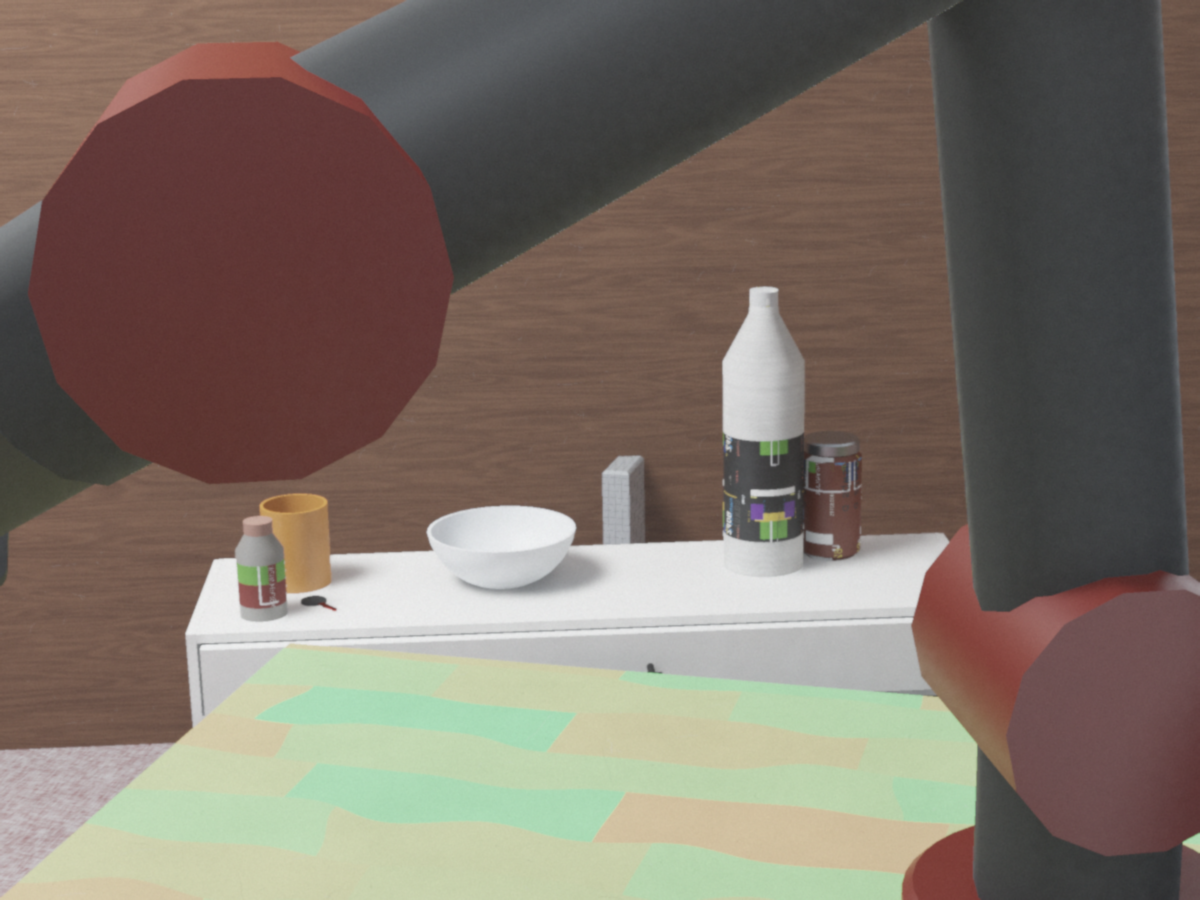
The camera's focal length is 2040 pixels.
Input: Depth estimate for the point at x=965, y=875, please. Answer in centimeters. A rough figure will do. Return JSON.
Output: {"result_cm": 78}
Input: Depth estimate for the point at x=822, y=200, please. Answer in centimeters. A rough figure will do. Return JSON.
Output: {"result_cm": 282}
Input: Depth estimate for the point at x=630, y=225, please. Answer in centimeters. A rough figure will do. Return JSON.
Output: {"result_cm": 281}
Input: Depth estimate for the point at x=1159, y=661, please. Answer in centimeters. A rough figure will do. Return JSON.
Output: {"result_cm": 69}
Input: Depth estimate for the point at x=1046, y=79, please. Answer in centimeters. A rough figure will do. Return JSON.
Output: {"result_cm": 64}
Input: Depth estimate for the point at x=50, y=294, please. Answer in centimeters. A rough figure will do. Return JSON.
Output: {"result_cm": 47}
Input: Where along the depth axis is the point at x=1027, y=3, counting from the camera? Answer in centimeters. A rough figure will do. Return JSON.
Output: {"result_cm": 64}
